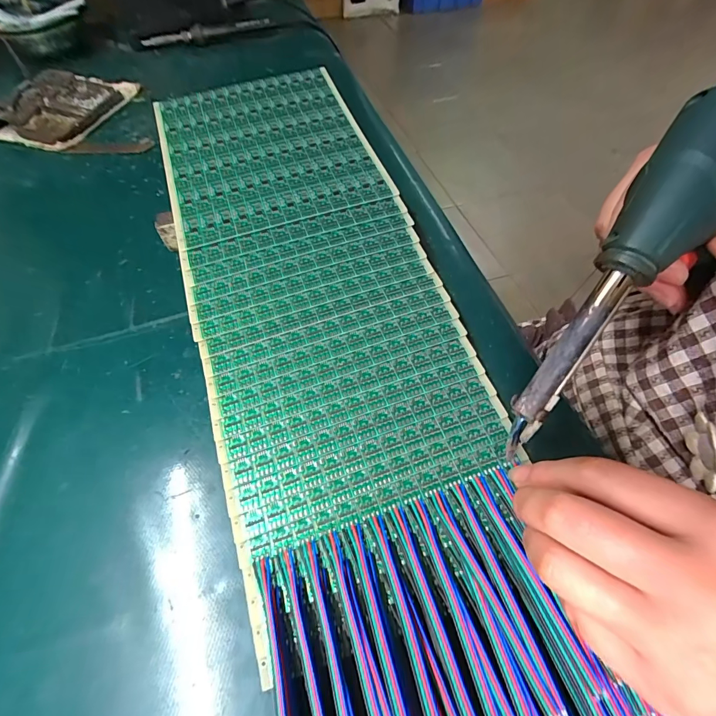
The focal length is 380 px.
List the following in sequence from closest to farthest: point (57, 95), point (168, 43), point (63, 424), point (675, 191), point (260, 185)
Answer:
point (675, 191)
point (63, 424)
point (260, 185)
point (57, 95)
point (168, 43)

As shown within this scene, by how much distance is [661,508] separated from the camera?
13.9 cm

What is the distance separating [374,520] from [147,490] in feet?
0.450

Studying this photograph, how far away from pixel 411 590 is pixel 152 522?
0.147m

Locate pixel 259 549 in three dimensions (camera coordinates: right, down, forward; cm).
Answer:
(-5.1, 9.9, 19.6)

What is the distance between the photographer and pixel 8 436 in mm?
246

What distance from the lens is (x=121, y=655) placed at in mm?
186

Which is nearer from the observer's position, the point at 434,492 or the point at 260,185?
the point at 434,492

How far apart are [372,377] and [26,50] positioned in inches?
27.89

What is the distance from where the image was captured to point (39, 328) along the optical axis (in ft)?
0.967

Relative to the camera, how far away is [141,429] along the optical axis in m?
0.248

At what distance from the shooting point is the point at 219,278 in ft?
0.850

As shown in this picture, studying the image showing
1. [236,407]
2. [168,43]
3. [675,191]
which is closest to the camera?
[675,191]

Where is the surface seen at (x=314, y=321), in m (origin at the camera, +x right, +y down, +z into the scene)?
(-0.028, -0.024, 0.247)

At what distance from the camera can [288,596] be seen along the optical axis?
18.8 centimetres

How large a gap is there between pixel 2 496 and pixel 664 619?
0.327 m

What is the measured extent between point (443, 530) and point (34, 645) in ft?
0.694

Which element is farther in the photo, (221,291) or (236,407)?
(221,291)

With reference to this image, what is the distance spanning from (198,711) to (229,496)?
0.303 ft

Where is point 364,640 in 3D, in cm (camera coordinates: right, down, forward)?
(0.3, 13.2, 17.8)

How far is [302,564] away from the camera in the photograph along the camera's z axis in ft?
0.636

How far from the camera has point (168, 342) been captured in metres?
0.284

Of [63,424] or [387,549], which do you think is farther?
[63,424]
